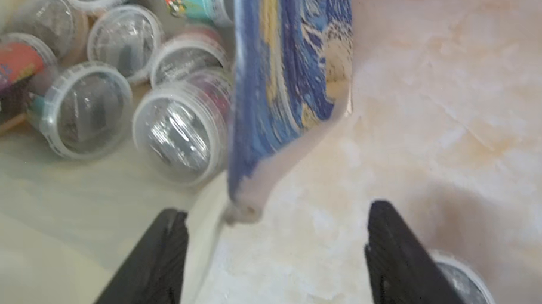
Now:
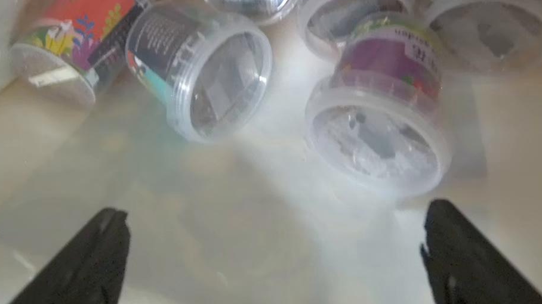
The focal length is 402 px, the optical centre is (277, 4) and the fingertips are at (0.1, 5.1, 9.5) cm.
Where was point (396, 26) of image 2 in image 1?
[214, 74]
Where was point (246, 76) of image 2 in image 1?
[109, 116]
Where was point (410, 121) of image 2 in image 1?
[200, 114]
